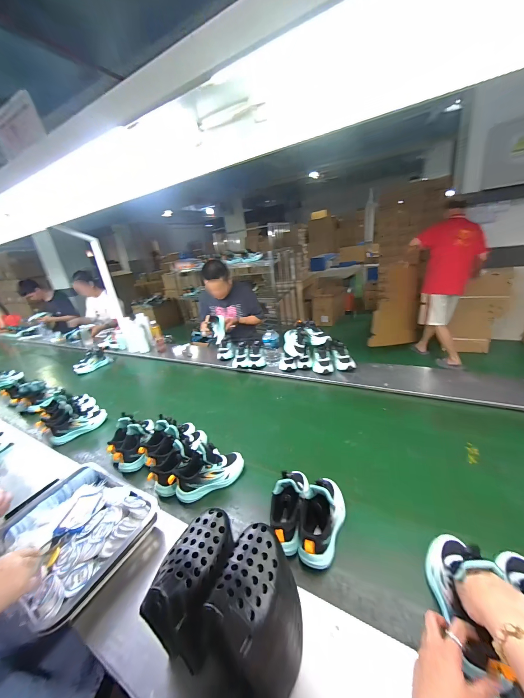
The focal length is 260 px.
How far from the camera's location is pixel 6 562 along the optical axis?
1.393 ft

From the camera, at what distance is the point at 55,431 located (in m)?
1.022

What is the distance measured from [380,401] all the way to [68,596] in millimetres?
1026

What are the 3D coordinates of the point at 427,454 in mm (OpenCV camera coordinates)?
(469, 300, 749)

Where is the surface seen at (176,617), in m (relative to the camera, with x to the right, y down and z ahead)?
(-0.108, 0.342, 0.336)

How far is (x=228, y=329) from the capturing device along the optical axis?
1.801 meters

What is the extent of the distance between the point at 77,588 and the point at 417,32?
179.6 centimetres

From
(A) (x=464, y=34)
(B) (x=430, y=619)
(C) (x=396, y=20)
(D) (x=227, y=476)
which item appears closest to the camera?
(B) (x=430, y=619)

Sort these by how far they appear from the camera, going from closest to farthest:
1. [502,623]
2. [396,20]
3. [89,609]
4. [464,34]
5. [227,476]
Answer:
1. [502,623]
2. [89,609]
3. [227,476]
4. [464,34]
5. [396,20]

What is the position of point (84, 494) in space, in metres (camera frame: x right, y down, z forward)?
(-0.449, 0.369, 0.669)

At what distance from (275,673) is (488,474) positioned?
0.631 m

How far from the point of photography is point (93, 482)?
0.706m

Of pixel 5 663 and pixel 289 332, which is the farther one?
pixel 289 332

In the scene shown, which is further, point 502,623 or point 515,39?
point 515,39

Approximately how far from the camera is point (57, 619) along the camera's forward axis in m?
0.442

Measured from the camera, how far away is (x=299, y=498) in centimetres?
58.9

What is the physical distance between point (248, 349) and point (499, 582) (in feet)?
3.805

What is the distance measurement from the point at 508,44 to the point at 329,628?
1.534m

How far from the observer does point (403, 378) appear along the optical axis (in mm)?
1137

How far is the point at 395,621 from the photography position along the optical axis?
446 millimetres

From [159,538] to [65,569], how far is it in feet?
0.593

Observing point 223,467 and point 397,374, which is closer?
point 223,467

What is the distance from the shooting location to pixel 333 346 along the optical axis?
1.260m
